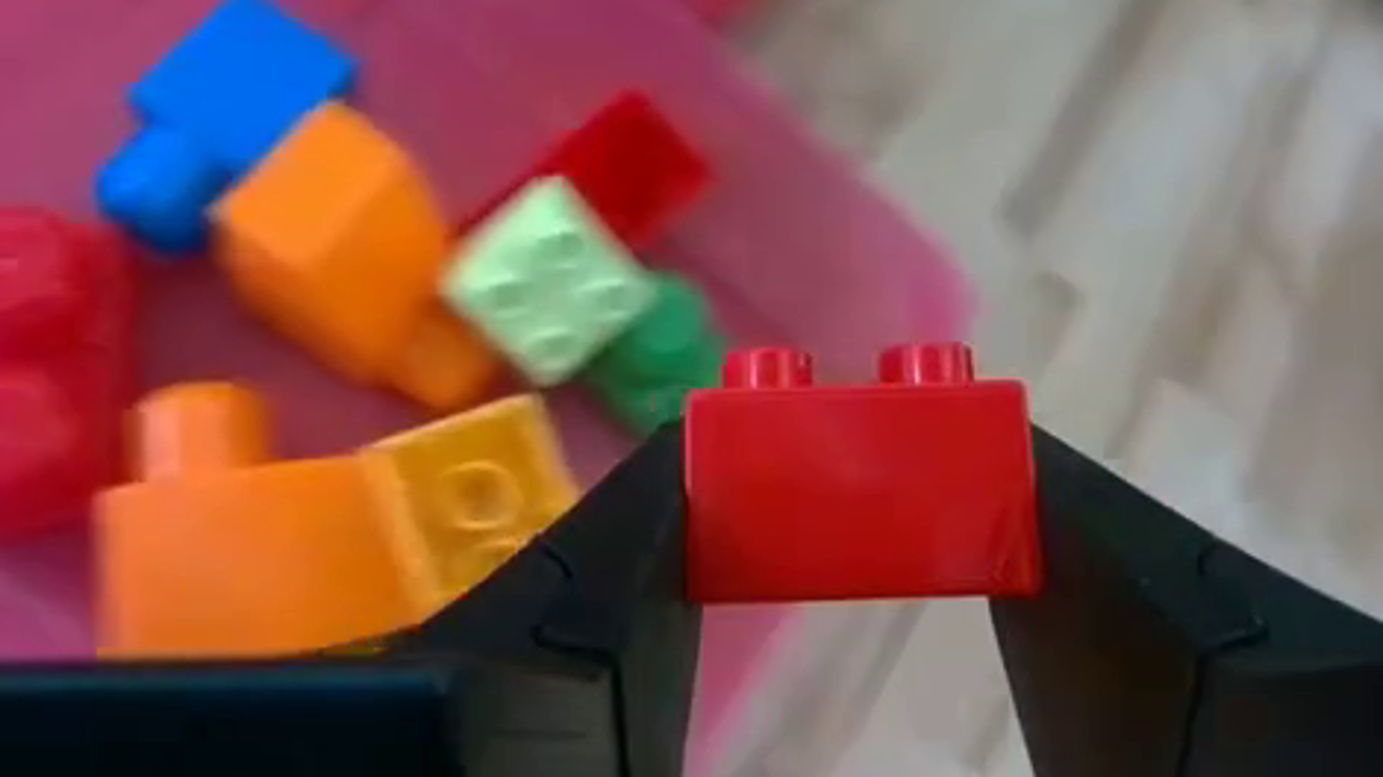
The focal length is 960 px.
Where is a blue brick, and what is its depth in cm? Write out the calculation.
Pixel: (257, 66)
Edge pixels: (191, 139), (304, 26)
Size in the image = √((304 − 191)² + (139 − 26)²) = 160 px
True size ≈ 3.6 cm
Distance from the camera = focal length × true size / size in the image = 960 × 3.6 / 160 = 21.6 cm
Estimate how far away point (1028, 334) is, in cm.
32.1
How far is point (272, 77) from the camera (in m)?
0.21
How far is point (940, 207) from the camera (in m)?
0.32
